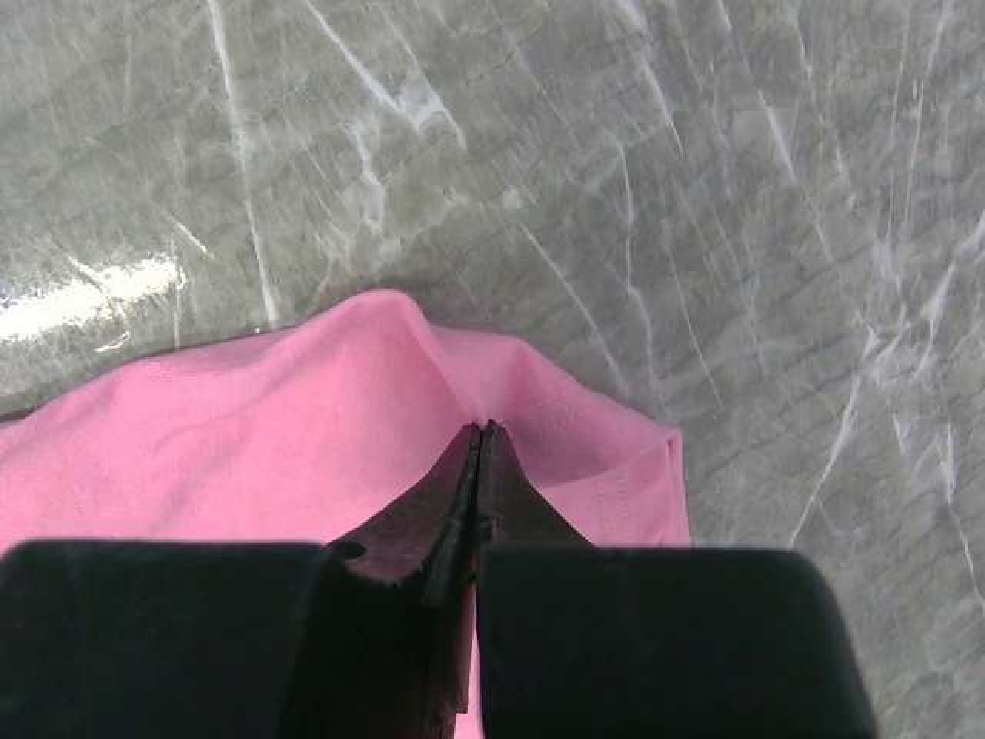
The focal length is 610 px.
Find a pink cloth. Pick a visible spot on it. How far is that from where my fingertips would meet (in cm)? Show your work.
Where the fingertips would meet: pixel (482, 441), depth ≈ 14.9 cm
Pink cloth: pixel (285, 434), depth ≈ 15.2 cm
Forward = object depth - fingertip depth = 15.2 - 14.9 = 0.3 cm
Right of the fingertips ≈ -5.0 cm
Down from the fingertips ≈ -0.1 cm
Straight-line distance = √(forward² + right² + down²) = √(0.3² + (-5.0)² + (-0.1)²) = 5.0 cm
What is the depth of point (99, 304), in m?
0.135
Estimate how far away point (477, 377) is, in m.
0.158
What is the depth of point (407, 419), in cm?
15.9
